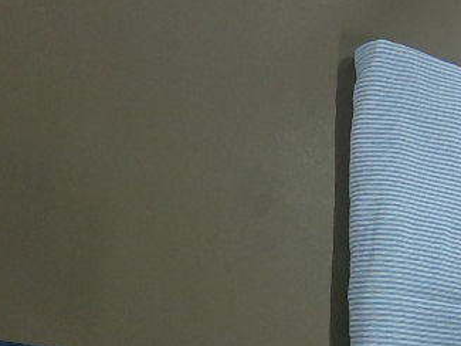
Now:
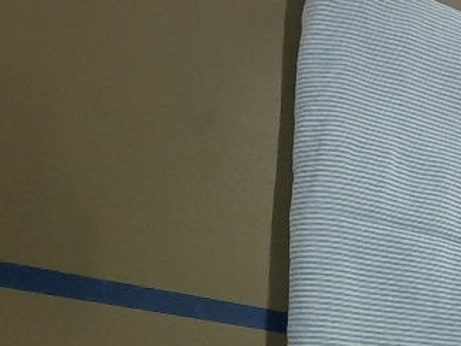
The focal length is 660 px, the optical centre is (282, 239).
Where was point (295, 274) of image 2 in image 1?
out of view
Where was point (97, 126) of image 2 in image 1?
[165, 217]
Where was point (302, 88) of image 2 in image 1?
[358, 168]
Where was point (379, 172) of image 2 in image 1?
[434, 248]
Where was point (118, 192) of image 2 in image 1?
[186, 280]
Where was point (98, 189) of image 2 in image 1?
[167, 278]
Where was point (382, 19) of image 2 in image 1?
[431, 96]
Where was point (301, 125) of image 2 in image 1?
[358, 205]
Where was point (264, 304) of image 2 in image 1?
out of view
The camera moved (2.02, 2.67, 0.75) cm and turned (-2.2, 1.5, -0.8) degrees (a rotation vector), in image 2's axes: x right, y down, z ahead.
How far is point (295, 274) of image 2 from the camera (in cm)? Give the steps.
In image 1: out of view, so can't triangulate
Estimated depth ~ 30.7 cm
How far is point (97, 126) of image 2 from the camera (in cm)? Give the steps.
In image 1: (165, 217)
Lens distortion: small
With the camera's turn undone = (165, 217) rotated by (2.2, -1.5, 0.8) degrees = (147, 190)
Disparity in y = 190 - 126 = 64 px
Pixels from centre = 190 - 239 = -49 px
Depth = (focal length * move down - pixels from centre * move ahead) / disparity = (660 * 2.67 - (-49) * 0.75) / 64 = (1762.2 - (-36.75)) / 64 = 1798.95 / 64 = 28.1 cm
